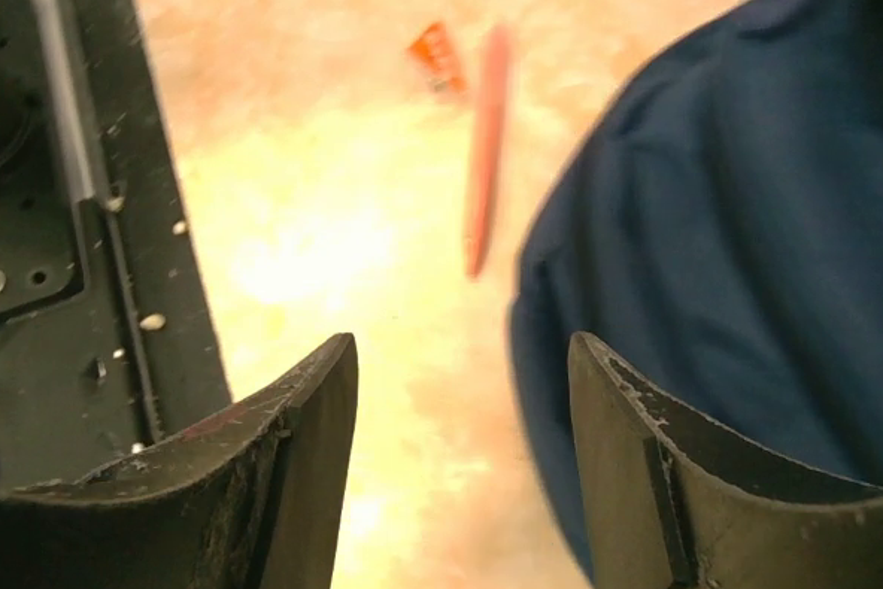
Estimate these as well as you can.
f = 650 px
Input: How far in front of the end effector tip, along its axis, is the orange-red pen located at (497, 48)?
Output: about 23 centimeters
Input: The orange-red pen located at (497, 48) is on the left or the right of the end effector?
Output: right
